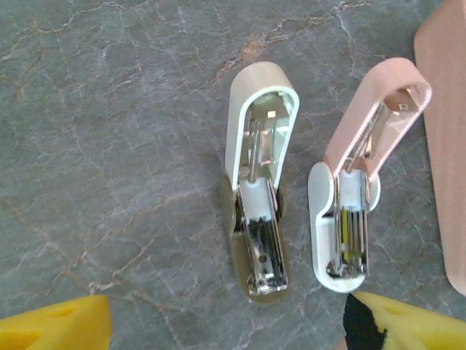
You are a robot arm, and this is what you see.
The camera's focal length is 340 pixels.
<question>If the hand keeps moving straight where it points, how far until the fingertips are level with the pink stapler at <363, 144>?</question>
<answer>7.8 centimeters</answer>
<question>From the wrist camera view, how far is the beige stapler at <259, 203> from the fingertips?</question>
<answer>7.1 centimeters</answer>
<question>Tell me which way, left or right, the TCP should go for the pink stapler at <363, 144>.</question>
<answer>right</answer>
